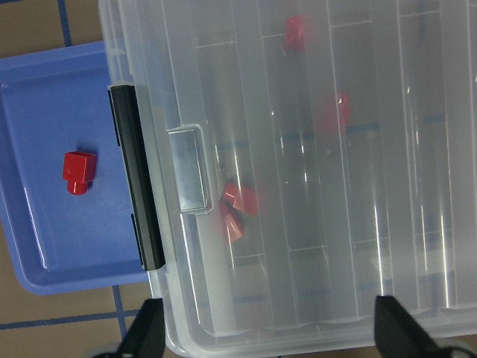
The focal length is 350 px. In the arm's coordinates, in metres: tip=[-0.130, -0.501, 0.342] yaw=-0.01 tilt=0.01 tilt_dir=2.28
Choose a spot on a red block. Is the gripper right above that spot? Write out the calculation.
Red block: at (77, 171)
Where the gripper would land: (252, 195)
Gap right in the picture ≈ -0.236 m
Gap up in the picture ≈ 0.043 m
Picture right, in the arm's axes = (cos(yaw), sin(yaw)) = (cos(-0.01), sin(-0.01)) = (1.000, -0.010)
Picture up, in the arm's axes = (-sin(yaw), cos(yaw)) = (0.010, 1.000)
Move = gap right · picture right + gap up · picture up = -0.236 · (1.000, -0.010) + 0.043 · (0.010, 1.000) = (-0.236, 0.045) m
Goal = tip + move = (-0.130, -0.501) + (-0.236, 0.045) = (-0.366, -0.456) m
Length of the move = √((-0.236)² + 0.045²) = 0.240 m
Lined up (within 0.02 m)? 0.240 ≥ 0.02, so no
